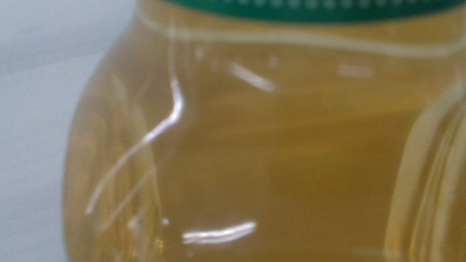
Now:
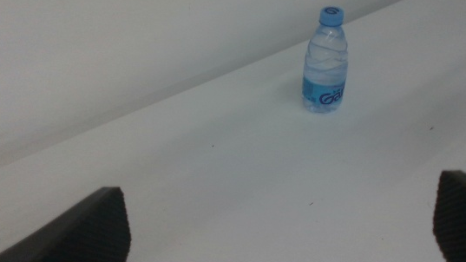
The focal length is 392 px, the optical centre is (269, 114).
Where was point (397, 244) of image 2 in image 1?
out of view
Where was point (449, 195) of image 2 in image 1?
on the gripper
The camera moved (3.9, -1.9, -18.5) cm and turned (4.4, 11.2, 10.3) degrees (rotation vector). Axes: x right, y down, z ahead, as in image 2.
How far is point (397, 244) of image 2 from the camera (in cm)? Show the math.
Same point in image 1: out of view, so can't triangulate
Estimated depth ≈ 45.8 cm
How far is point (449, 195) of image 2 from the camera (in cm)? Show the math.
Same point in image 1: it moves with the camera, so can't triangulate
Estimated depth ≈ 11.0 cm
